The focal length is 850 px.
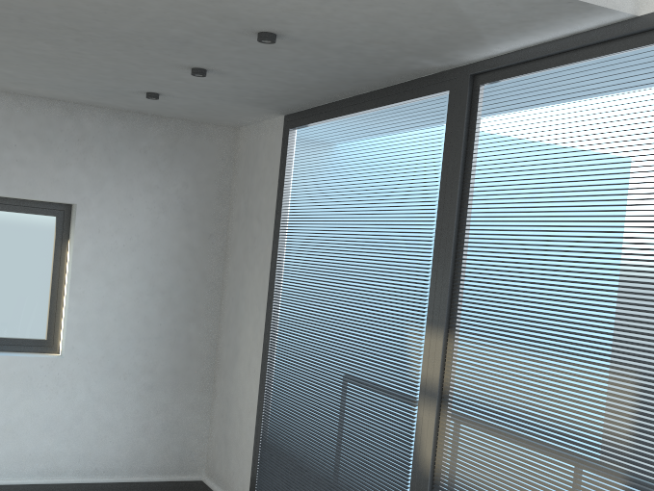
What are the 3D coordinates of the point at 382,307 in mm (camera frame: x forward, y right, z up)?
(4350, 282, -316)

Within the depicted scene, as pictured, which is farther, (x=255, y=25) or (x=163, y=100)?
(x=163, y=100)

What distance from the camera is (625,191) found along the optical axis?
3026 mm

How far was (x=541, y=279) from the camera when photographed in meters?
3.31

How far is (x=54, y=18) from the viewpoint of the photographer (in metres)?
3.68

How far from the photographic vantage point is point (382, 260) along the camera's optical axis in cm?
439

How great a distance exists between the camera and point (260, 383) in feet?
18.5

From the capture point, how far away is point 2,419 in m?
5.78

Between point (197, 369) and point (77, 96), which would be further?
point (197, 369)

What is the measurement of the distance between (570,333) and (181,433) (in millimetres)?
3945

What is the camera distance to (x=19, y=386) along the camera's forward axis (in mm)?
5828

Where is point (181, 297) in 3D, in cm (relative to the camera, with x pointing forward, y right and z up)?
(634, -109, -39)

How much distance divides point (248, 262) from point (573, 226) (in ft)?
10.5

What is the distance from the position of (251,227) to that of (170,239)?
2.22ft

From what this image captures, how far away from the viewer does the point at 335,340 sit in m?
4.75

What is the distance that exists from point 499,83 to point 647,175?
96cm

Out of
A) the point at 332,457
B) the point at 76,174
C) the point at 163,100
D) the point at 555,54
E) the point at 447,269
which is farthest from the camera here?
the point at 76,174

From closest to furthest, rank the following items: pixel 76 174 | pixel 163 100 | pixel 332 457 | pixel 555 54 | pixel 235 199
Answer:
pixel 555 54 → pixel 332 457 → pixel 163 100 → pixel 76 174 → pixel 235 199

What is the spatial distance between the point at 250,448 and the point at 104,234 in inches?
72.8

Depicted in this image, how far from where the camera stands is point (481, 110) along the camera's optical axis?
3815 mm

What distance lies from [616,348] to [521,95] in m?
1.15

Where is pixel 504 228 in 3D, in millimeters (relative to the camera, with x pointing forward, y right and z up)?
(3590, 731, 68)

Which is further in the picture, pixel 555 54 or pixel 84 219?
pixel 84 219
